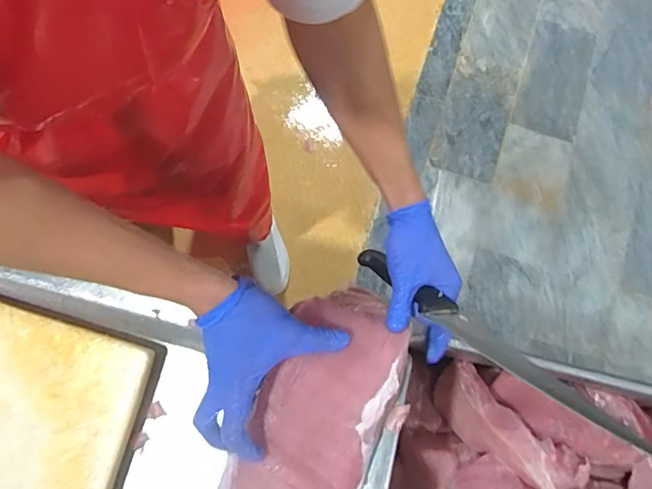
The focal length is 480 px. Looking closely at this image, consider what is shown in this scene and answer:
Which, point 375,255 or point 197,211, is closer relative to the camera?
point 375,255

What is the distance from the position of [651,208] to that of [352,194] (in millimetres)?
907

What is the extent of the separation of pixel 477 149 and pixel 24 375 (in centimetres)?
131.8

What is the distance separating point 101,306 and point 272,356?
21.2 cm

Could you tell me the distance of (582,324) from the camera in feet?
4.564

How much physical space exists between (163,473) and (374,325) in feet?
0.865

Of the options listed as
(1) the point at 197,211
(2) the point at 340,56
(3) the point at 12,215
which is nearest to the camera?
(3) the point at 12,215

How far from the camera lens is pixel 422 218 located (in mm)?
519

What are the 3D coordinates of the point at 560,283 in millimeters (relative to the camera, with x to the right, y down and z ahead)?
(680, 109, 1419)

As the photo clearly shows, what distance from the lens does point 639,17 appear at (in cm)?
153.2

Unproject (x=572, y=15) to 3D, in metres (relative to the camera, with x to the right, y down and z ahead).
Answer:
(0.822, -0.764, 1.552)

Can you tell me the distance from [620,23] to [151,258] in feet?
5.767

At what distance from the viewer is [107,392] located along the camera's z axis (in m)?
0.490

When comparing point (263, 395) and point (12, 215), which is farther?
point (263, 395)

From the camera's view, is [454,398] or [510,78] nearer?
[454,398]

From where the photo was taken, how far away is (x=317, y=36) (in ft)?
1.478

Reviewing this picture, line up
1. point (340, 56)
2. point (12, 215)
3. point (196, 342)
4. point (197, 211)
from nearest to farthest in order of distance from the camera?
point (12, 215), point (340, 56), point (196, 342), point (197, 211)

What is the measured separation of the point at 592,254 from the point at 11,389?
144.6 centimetres

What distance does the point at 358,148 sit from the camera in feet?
1.627

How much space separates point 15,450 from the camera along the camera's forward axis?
1.621ft

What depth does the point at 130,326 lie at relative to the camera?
0.516 meters

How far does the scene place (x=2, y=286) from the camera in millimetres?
525

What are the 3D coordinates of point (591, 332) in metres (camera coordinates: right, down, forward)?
(0.744, 0.243, 1.382)
